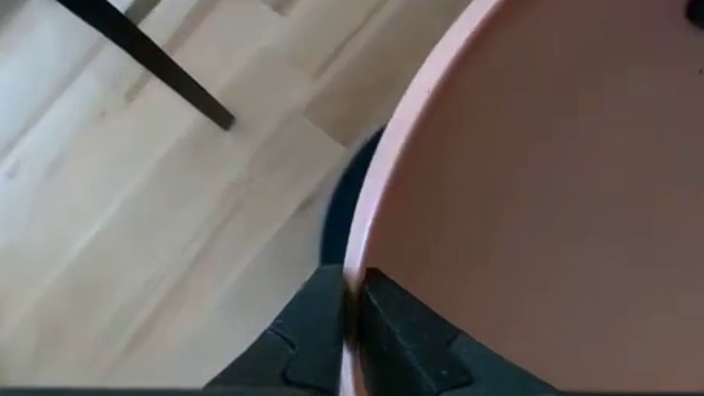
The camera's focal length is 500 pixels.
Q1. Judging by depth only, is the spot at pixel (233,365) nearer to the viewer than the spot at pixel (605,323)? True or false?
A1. True.

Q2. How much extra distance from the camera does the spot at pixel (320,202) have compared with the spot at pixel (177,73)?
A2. About 82 millimetres.

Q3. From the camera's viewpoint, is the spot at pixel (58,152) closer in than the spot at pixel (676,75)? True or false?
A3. False.

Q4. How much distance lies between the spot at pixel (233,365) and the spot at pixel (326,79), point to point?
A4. About 285 millimetres.

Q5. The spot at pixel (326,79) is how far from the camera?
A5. About 330 millimetres.

